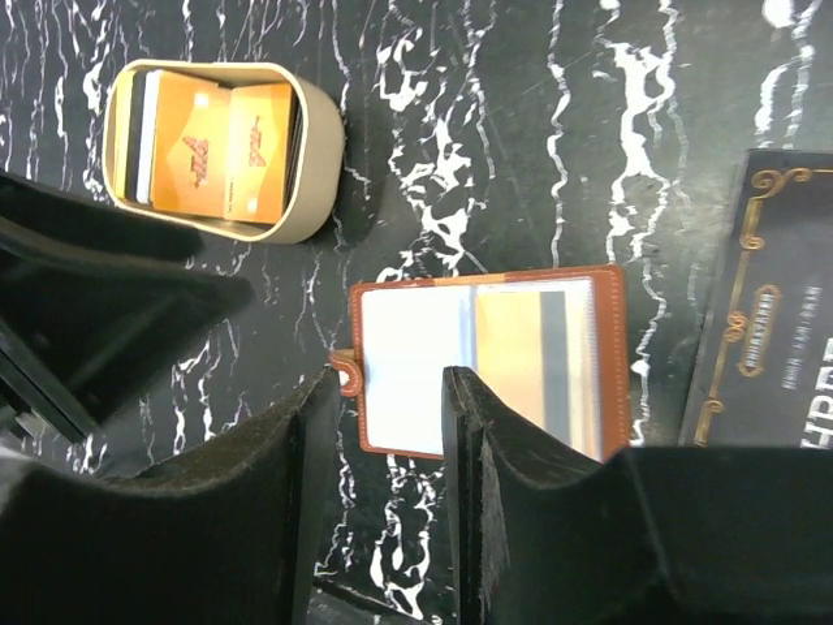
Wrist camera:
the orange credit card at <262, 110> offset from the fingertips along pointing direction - 0.224 metres
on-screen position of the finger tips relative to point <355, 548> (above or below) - above
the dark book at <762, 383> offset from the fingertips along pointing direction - 0.030 metres
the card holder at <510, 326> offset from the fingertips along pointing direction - 0.082 metres
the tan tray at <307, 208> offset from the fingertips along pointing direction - 0.157 metres
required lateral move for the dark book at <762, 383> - right
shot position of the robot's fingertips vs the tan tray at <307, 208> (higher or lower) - lower
